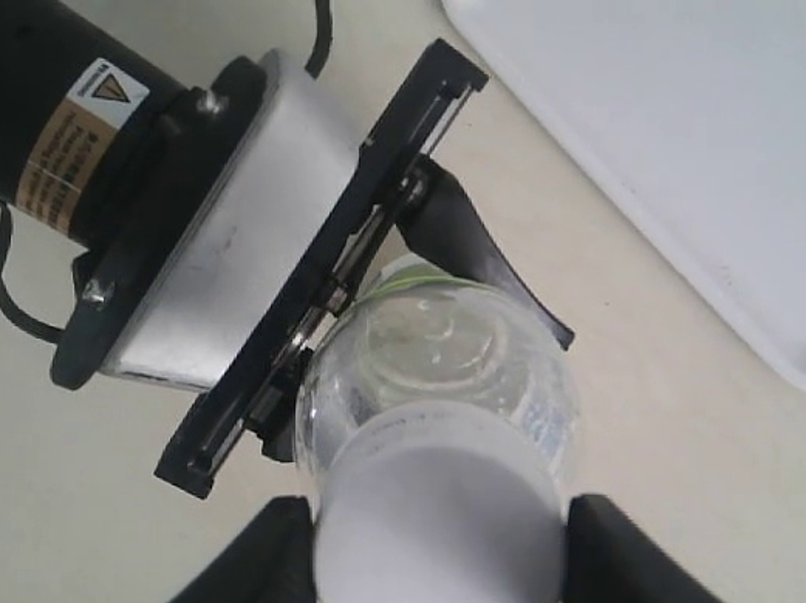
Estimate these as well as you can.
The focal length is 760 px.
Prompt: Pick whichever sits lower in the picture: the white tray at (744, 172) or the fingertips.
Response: The fingertips.

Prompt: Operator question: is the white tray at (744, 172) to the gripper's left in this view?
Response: No.

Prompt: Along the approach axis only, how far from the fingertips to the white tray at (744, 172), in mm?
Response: 230mm.

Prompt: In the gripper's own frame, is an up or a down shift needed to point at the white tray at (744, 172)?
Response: Up.

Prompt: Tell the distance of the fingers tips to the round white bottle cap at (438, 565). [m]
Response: 0.009m.

